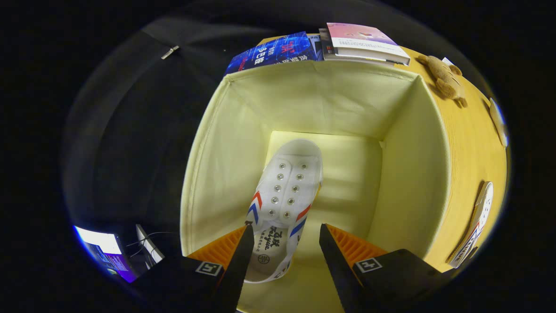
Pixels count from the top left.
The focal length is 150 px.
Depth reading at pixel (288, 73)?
4.8 inches
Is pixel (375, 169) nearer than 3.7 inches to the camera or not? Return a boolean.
false
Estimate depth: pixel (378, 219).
6.6 inches
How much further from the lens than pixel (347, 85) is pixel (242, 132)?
2.7 inches
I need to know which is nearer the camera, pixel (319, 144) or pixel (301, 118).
pixel (301, 118)
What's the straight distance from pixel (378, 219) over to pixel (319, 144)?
6.6 inches
